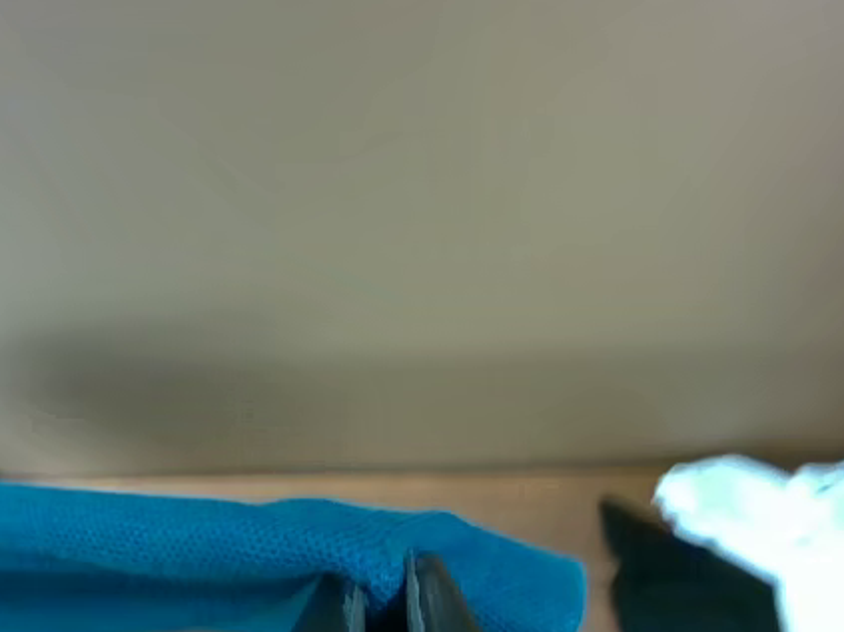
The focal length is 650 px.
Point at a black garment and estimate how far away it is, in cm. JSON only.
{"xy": [693, 605], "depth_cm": 52.3}
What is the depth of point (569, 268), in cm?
45.8
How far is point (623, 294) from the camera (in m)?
0.47
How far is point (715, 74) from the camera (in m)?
0.35
